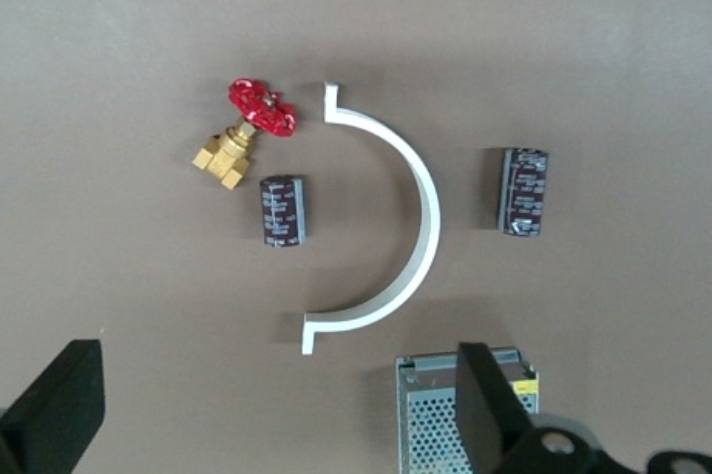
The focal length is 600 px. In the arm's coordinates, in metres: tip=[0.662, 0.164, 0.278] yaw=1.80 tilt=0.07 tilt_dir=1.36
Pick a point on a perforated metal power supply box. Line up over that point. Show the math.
Perforated metal power supply box: at (433, 459)
Going straight down, the gripper lands at: (278, 195)
Offset right in the picture ≈ 0.111 m
Offset up in the picture ≈ -0.203 m
Picture right, in the arm's axes = (cos(yaw), sin(yaw)) = (cos(1.80), sin(1.80)) = (-0.227, 0.974)
Picture up, in the arm's axes = (-sin(yaw), cos(yaw)) = (-0.974, -0.227)
Move = offset right × picture right + offset up × picture up = 0.111 × (-0.227, 0.974) + (-0.203) × (-0.974, -0.227) = (0.173, 0.154) m
New position = tip + move = (0.662, 0.164) + (0.173, 0.154) = (0.835, 0.318) m
Length of the move = √(0.173² + 0.154²) = 0.232 m
Lined up already (within 0.02 m)? 0.232 ≥ 0.02, so no
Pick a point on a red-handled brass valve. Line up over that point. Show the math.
Red-handled brass valve: at (261, 107)
Going straight down, the gripper lands at: (278, 195)
Offset right in the picture ≈ -0.009 m
Offset up in the picture ≈ 0.063 m
Picture right, in the arm's axes = (cos(yaw), sin(yaw)) = (cos(1.80), sin(1.80)) = (-0.227, 0.974)
Picture up, in the arm's axes = (-sin(yaw), cos(yaw)) = (-0.974, -0.227)
Move = offset right × picture right + offset up × picture up = -0.009 × (-0.227, 0.974) + 0.063 × (-0.974, -0.227) = (-0.059, -0.023) m
New position = tip + move = (0.662, 0.164) + (-0.059, -0.023) = (0.603, 0.141) m
Length of the move = √((-0.059)² + (-0.023)²) = 0.063 m
Lined up already (within 0.02 m)? 0.063 ≥ 0.02, so no
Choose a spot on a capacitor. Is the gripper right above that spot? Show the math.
Capacitor: at (283, 196)
Going straight down, the gripper lands at: (278, 195)
Offset right in the picture ≈ 0.004 m
Offset up in the picture ≈ -0.001 m
Picture right, in the arm's axes = (cos(yaw), sin(yaw)) = (cos(1.80), sin(1.80)) = (-0.227, 0.974)
Picture up, in the arm's axes = (-sin(yaw), cos(yaw)) = (-0.974, -0.227)
Move = offset right × picture right + offset up × picture up = 0.004 × (-0.227, 0.974) + (-0.001) × (-0.974, -0.227) = (0.000, 0.004) m
New position = tip + move = (0.662, 0.164) + (0.000, 0.004) = (0.662, 0.168) m
Length of the move = √(0.000² + 0.004²) = 0.004 m
Lined up (within 0.02 m)? 0.004 < 0.02, so yes
